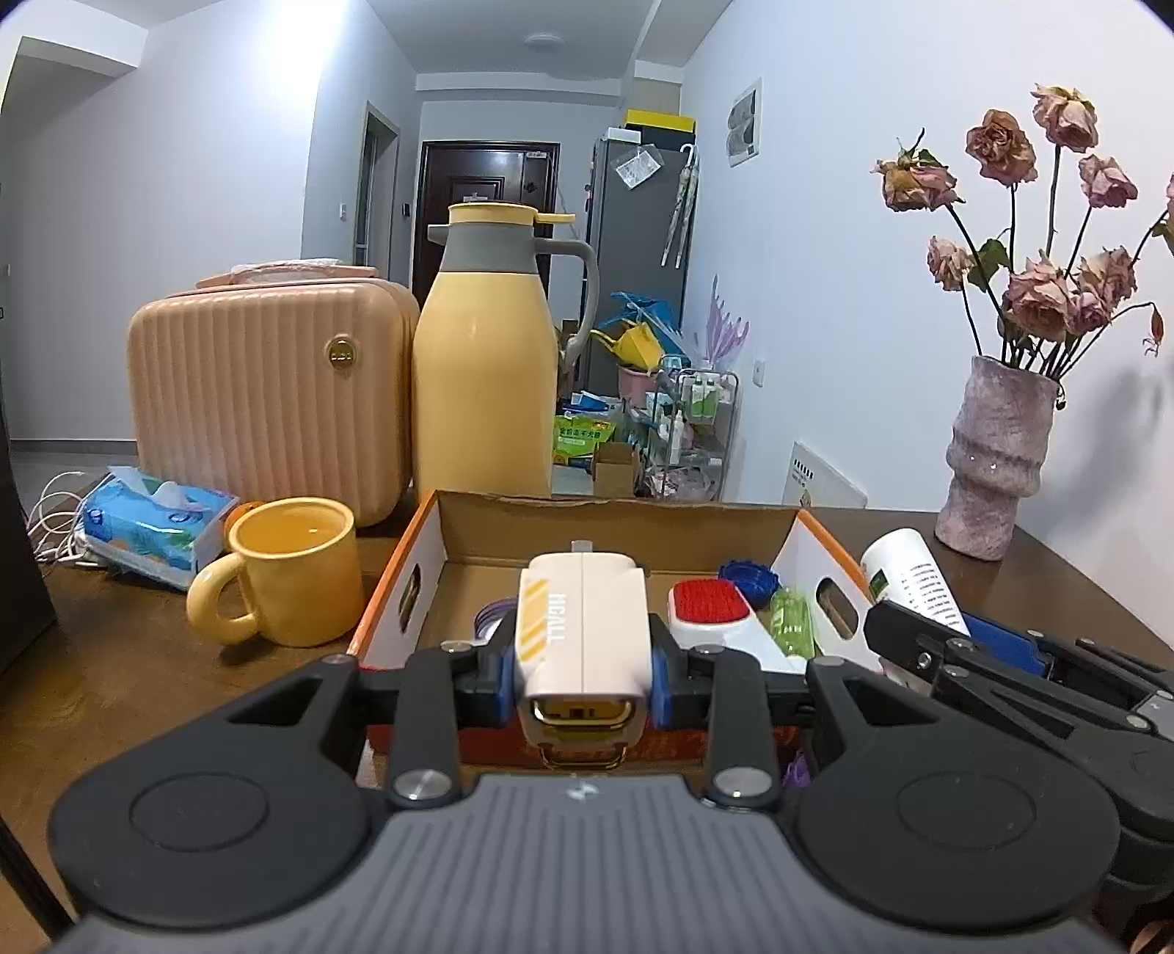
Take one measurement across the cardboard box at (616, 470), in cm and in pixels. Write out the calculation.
Actual size: about 18.1 cm
Edges: (592, 470), (637, 470)
Apparent size = 637 - 592 = 45 px
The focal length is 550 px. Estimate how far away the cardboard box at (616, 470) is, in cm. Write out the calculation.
Depth = focal length * actual size / apparent size = 550 * 18.1 / 45 = 221.2 cm
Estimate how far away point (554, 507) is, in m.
0.458
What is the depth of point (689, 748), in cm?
27.2
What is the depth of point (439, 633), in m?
0.380
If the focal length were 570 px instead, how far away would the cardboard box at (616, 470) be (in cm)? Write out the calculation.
Depth = focal length * actual size / apparent size = 570 * 18.1 / 45 = 229.3 cm
